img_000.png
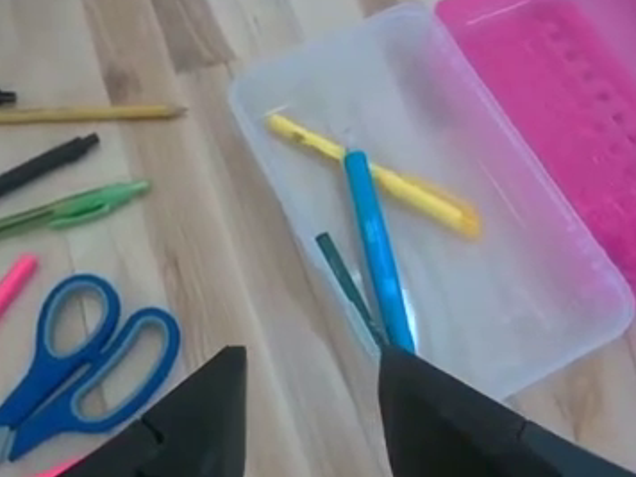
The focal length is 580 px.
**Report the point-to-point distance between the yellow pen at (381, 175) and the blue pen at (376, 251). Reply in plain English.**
The 3D distance between the yellow pen at (381, 175) and the blue pen at (376, 251) comes to 51 mm.

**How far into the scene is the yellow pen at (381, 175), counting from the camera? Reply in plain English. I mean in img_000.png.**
The distance from the camera to the yellow pen at (381, 175) comes out to 344 mm.

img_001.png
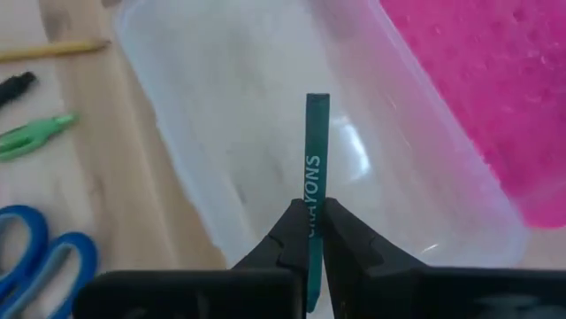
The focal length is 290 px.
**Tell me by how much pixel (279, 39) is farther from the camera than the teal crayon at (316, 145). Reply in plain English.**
The offset in depth of pixel (279, 39) relative to the teal crayon at (316, 145) is 94 mm.

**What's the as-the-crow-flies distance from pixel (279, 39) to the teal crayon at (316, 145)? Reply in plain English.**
Going straight from pixel (279, 39) to the teal crayon at (316, 145) covers 121 mm.

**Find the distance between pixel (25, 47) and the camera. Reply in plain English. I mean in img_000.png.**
The depth of pixel (25, 47) is 352 mm.

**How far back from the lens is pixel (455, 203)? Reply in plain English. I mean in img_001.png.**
Pixel (455, 203) is at a depth of 166 mm.

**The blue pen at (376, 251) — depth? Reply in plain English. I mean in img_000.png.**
The estimated depth of the blue pen at (376, 251) from the camera is 317 mm.

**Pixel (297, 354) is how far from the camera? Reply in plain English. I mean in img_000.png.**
The range from the camera to pixel (297, 354) is 306 mm.

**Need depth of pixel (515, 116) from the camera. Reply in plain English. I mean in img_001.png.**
Along the camera's viewing axis, pixel (515, 116) is 174 mm out.

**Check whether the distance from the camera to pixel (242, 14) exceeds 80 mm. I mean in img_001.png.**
Yes.

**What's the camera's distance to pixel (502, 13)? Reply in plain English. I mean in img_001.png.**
From where the picture was taken, pixel (502, 13) is about 183 mm away.

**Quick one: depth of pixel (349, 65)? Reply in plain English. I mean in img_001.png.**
Pixel (349, 65) lies at roughly 182 mm from the camera.

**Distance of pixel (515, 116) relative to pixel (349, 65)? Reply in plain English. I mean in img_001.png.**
The real-world distance between pixel (349, 65) and pixel (515, 116) is approximately 106 mm.

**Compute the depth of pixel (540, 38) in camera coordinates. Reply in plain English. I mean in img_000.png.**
The estimated depth of pixel (540, 38) from the camera is 403 mm.

